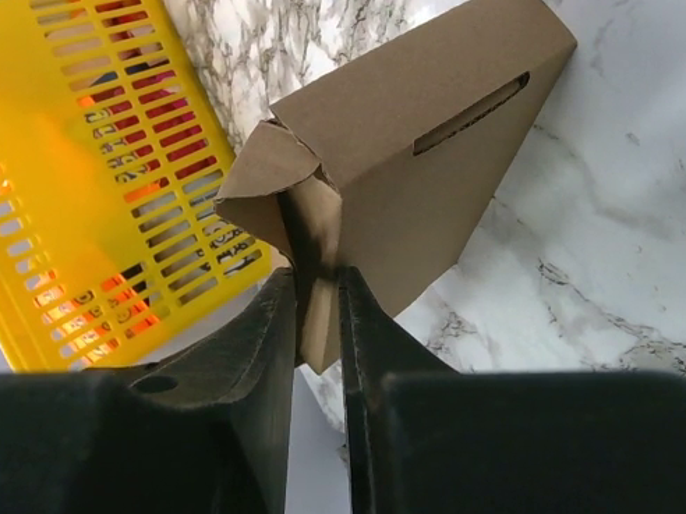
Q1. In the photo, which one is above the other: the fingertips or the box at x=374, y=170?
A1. the box at x=374, y=170

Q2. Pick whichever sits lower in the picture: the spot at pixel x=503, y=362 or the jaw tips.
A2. the spot at pixel x=503, y=362

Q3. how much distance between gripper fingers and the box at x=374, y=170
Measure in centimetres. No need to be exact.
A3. 5

